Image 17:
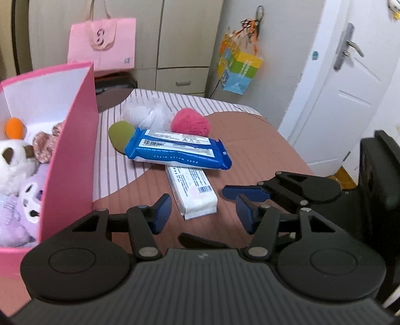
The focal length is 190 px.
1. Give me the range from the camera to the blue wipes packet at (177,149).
0.220 metres, roughly.
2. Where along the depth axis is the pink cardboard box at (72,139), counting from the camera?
About 0.140 metres.
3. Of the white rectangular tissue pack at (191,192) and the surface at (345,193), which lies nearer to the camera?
The surface at (345,193).
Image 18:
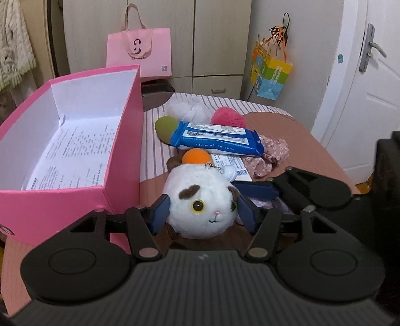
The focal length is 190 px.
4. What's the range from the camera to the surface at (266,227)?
Maybe 0.078 metres.
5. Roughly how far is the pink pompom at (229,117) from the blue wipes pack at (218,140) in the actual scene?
Best guess: 0.089 metres.
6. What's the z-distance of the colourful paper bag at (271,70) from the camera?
The camera is 0.689 metres from the colourful paper bag at (271,70).
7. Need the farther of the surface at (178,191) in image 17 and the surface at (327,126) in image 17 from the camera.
The surface at (327,126) in image 17.
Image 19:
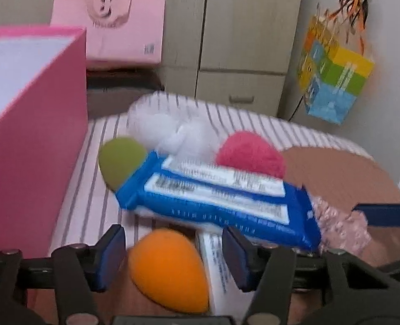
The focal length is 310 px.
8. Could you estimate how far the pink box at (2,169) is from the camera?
Estimated at 0.112 metres.
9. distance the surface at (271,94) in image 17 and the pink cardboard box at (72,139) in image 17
Approximately 0.725 metres.
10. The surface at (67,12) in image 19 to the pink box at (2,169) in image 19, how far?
That's roughly 0.781 metres.
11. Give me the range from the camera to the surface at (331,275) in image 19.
It's 0.083 metres away.
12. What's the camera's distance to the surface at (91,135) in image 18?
0.305 metres or so.
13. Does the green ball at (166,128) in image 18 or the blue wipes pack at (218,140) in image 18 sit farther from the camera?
Looks like the green ball.
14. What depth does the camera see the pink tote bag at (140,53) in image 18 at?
About 0.748 metres from the camera.
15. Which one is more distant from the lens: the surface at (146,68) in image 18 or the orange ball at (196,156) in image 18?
The surface at (146,68) in image 18 is deeper.
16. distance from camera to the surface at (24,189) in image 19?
It's roughly 0.141 metres from the lens.
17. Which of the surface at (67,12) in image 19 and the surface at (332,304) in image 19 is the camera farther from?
The surface at (67,12) in image 19 is the more distant one.
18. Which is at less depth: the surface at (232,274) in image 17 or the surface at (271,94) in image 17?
The surface at (232,274) in image 17, I think.
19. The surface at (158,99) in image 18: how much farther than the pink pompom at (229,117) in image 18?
Estimated 0.141 metres.
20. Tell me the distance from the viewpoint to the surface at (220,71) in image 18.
Roughly 1.070 metres from the viewpoint.
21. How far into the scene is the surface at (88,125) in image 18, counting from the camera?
Estimated at 0.332 metres.
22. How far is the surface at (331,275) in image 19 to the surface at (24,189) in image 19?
Roughly 0.143 metres in a straight line.
